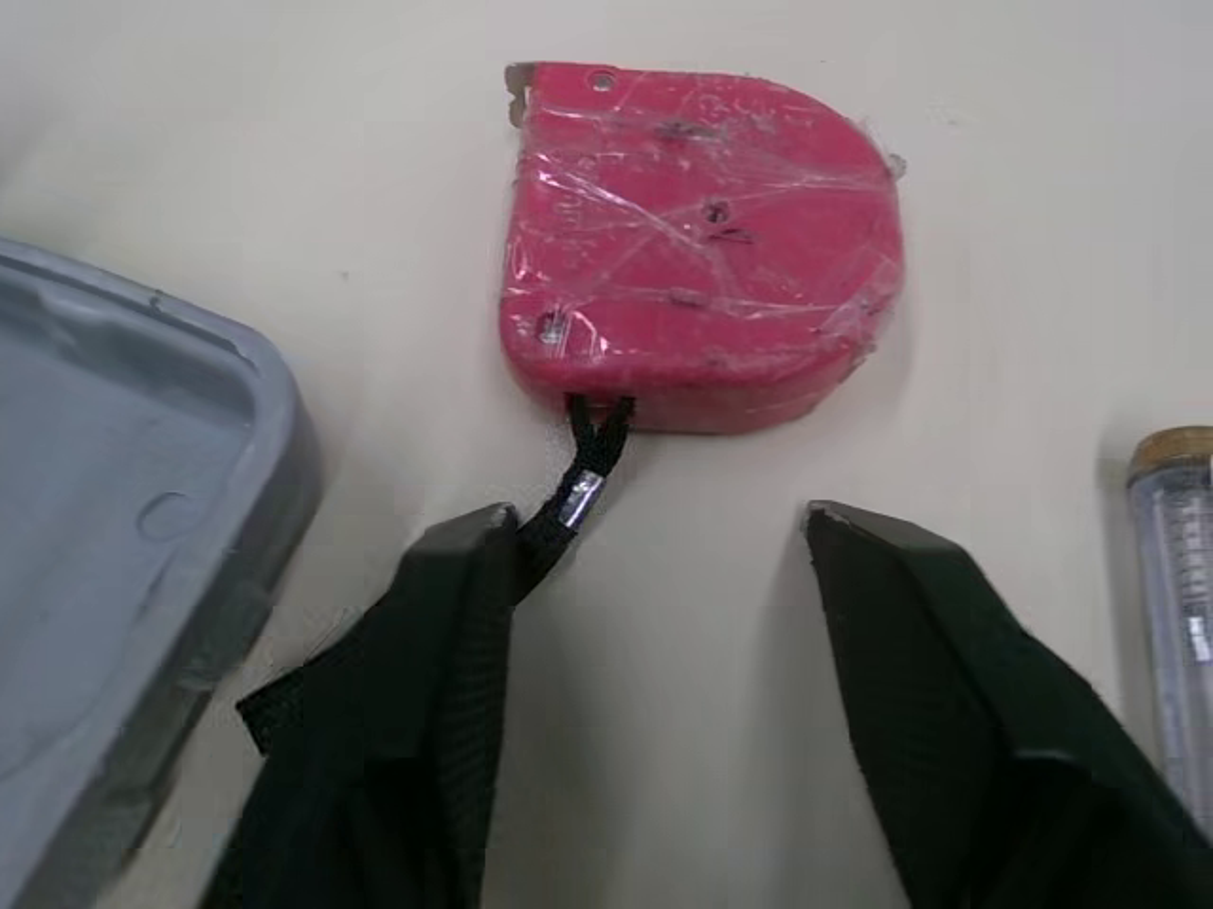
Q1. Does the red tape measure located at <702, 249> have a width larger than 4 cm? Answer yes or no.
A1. yes

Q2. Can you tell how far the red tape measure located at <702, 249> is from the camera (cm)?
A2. 10.4 cm

